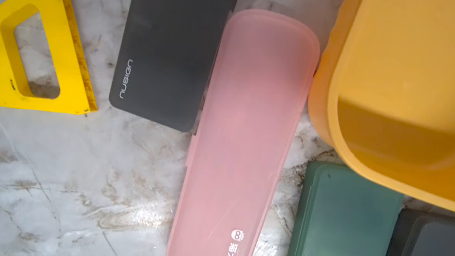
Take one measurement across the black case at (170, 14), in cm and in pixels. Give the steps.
Real span ≈ 6.8 cm
Endpoints: (130, 5), (224, 28)
Span in the image = √((224 − 130)² + (28 − 5)²) = 97 px
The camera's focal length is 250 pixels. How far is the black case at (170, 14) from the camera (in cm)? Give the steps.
Depth = focal length × real span ÷ span in the image = 250 × 6.8 ÷ 97 = 17.5 cm
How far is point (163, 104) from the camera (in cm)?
19.2
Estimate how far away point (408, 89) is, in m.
0.203
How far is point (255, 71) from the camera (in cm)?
19.9
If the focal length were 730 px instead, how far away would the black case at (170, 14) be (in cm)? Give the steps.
Depth = focal length × real span ÷ span in the image = 730 × 6.8 ÷ 97 = 51.2 cm
